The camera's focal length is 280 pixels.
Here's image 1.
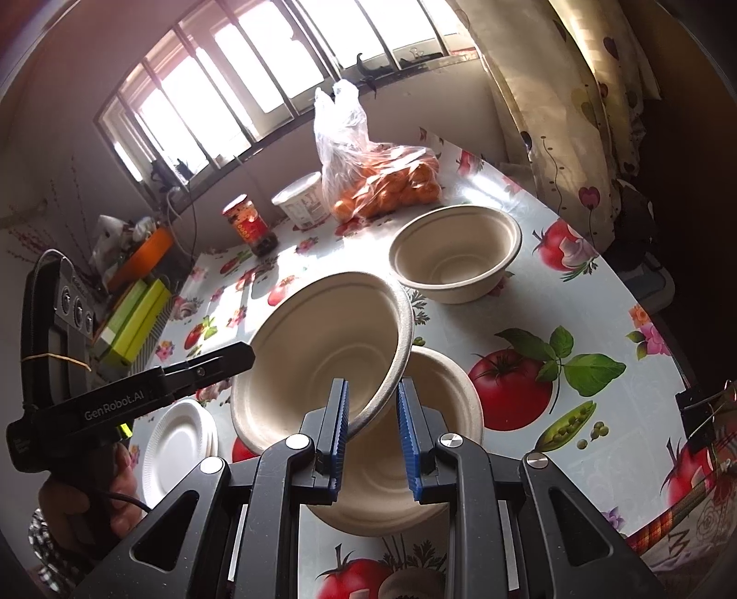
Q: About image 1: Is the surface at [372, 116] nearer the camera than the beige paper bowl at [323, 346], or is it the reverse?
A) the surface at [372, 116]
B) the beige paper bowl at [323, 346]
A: B
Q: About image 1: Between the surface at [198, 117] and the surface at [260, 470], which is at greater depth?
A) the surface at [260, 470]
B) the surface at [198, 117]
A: B
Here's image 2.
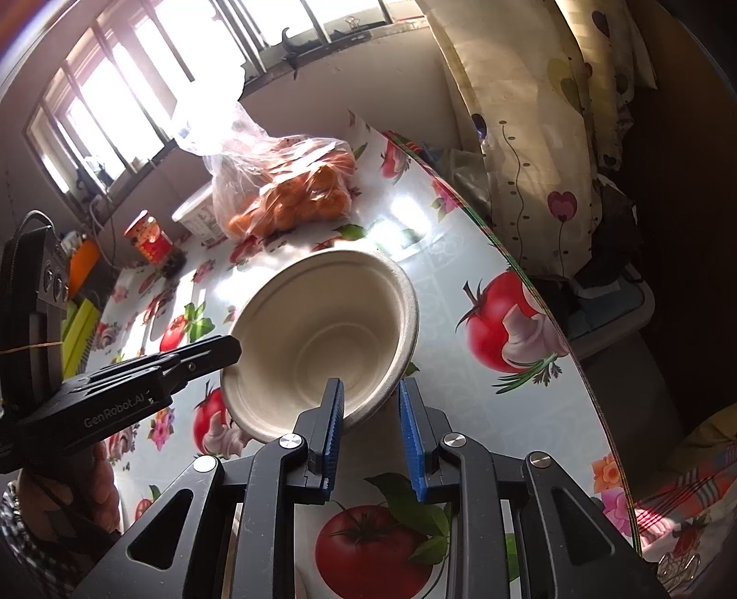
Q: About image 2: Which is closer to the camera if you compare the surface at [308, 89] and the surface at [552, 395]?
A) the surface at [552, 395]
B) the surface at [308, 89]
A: A
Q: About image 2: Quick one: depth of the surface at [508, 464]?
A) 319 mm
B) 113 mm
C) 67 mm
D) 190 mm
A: C
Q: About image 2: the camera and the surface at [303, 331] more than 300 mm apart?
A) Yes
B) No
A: B
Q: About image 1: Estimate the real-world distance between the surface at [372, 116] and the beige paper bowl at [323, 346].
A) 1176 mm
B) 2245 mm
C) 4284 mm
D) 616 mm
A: D
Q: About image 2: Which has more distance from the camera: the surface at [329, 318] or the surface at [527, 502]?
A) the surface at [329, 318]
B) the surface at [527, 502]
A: A
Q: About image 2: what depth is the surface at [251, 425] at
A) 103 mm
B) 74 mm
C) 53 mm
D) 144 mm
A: D
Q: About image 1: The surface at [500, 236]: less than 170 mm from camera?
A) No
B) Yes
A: A
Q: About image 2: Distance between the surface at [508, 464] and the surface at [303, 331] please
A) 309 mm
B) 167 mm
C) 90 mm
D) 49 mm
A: B
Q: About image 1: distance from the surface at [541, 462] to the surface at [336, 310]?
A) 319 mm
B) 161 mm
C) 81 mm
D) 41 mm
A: B
